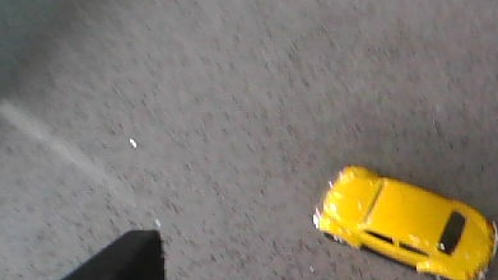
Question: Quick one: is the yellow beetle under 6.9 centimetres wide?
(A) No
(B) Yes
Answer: B

